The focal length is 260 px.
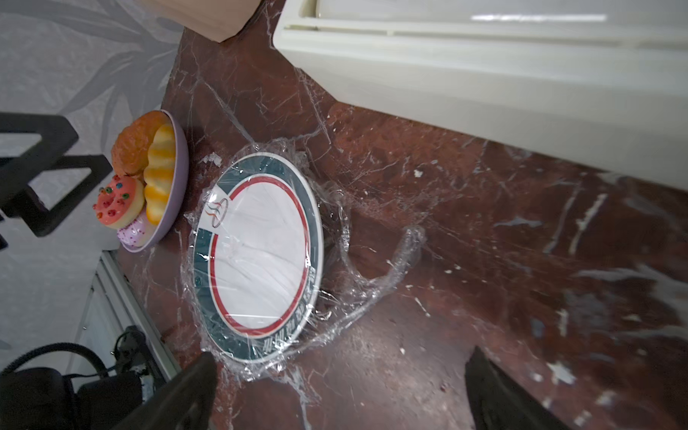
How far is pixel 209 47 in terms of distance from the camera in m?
0.375

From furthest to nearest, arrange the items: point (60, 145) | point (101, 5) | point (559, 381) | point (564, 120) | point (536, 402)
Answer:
point (101, 5), point (60, 145), point (559, 381), point (564, 120), point (536, 402)

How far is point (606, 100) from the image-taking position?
8.5 cm

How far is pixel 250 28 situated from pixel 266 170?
0.202 m

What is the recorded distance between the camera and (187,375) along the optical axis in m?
0.078

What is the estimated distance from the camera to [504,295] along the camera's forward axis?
0.480 ft

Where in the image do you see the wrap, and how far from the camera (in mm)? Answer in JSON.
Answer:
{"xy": [405, 248], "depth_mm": 181}

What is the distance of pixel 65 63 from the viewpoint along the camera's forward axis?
15.45 inches

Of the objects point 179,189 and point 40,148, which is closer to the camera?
point 40,148

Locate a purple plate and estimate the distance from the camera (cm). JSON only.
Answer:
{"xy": [181, 156], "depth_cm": 33.0}

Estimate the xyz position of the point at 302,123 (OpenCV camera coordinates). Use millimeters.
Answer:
(-41, -84, 253)

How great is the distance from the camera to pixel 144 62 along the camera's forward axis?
462 millimetres

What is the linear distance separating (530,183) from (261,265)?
0.724ft

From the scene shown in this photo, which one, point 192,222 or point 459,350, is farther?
point 192,222

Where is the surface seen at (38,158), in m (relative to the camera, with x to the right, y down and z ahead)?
(-0.181, -0.031, 0.147)

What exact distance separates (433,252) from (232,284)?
202 mm

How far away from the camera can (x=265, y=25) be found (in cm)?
30.7

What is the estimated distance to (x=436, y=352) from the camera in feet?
0.527

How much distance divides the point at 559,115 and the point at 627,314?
9.3 cm
